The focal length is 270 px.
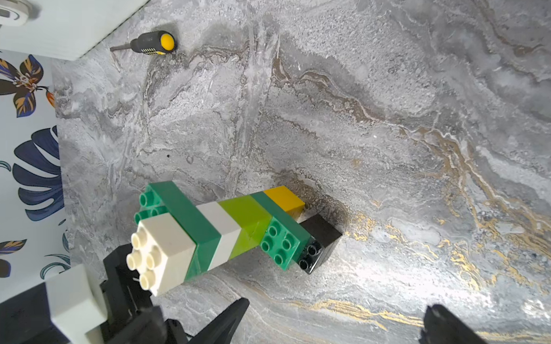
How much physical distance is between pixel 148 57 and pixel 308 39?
0.277 m

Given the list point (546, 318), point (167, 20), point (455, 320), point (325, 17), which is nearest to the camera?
point (455, 320)

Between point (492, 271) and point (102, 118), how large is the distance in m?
0.603

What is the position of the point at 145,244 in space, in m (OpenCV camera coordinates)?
(-0.077, 0.040, 0.168)

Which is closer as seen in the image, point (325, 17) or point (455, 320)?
point (455, 320)

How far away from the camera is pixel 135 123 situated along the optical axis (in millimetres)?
455

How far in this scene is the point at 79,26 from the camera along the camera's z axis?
1.427 ft

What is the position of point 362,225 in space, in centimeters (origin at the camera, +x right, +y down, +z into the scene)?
(8.2, 4.6, 24.1)

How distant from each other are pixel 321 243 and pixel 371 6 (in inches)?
7.67

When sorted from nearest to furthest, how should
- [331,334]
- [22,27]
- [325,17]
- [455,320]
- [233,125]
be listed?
[455,320] → [325,17] → [331,334] → [233,125] → [22,27]

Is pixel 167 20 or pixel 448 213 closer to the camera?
pixel 448 213

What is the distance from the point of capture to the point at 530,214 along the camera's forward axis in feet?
0.553

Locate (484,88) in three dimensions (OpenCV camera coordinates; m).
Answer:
(0.152, -0.056, 0.178)

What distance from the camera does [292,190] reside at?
28.5 centimetres

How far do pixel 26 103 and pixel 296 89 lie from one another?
2.298 feet

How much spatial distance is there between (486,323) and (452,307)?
2.3 centimetres

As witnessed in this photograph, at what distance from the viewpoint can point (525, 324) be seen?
175 millimetres

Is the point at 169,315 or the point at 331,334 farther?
the point at 169,315

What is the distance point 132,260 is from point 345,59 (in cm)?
22.1

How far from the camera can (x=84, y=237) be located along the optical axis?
0.611m

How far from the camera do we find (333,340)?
0.883 ft

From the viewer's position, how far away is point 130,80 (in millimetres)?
455

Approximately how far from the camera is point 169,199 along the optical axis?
0.640 feet
